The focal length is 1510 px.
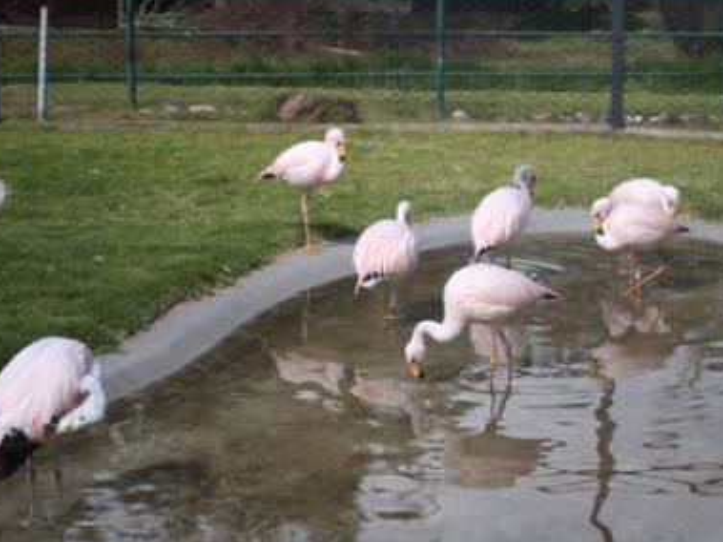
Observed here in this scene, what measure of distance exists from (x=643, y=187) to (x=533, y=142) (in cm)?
533

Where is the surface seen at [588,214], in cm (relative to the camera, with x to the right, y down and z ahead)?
(182, -45, 1211)

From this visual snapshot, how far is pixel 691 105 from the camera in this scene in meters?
18.6

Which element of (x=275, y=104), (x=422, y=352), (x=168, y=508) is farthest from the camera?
(x=275, y=104)

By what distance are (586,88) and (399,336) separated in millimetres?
11656

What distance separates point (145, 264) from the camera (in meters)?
9.87

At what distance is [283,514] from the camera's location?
6173 millimetres

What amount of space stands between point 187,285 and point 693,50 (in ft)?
43.8

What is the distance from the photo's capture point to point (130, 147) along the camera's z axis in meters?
15.2

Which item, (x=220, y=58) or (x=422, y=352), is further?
(x=220, y=58)

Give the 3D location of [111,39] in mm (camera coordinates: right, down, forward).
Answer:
(-3508, -3255, 21303)

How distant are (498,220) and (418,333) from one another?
5.95 feet

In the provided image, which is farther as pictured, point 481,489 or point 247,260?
point 247,260

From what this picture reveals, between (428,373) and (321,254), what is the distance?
2.62 m

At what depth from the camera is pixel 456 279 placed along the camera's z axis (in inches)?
316

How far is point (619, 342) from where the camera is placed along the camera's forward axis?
880 centimetres

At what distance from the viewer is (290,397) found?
7764 millimetres

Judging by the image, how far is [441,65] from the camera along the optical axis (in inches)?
707

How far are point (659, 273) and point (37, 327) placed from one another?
14.0ft

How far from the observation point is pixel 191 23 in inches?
881

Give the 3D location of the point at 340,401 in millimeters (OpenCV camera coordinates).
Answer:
(-107, 667, 7729)

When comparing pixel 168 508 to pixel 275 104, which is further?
pixel 275 104

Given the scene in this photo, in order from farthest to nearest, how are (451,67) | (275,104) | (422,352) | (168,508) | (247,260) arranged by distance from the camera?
(451,67), (275,104), (247,260), (422,352), (168,508)
